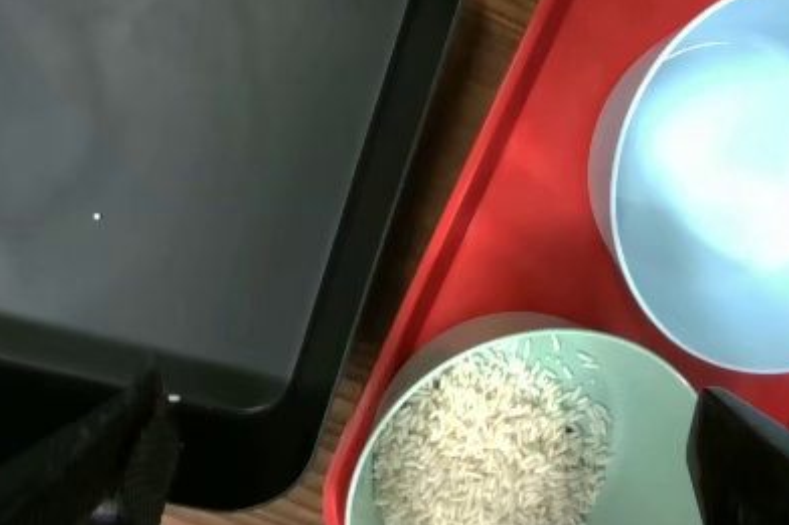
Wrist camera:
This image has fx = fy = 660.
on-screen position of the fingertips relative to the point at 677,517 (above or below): above
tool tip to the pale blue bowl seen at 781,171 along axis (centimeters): 15
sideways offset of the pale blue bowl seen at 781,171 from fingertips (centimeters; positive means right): 13
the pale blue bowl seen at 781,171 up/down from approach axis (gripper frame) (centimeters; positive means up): -3
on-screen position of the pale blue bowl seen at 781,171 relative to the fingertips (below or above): above
